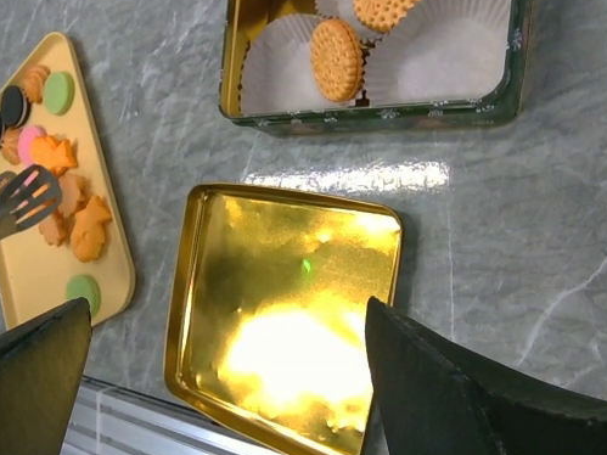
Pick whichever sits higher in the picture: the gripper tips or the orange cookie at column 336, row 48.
The orange cookie at column 336, row 48 is higher in the picture.
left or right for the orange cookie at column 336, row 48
Right, as far as I can tell.
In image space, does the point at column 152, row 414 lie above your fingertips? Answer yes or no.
No.
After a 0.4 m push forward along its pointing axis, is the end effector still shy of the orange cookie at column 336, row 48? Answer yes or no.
No
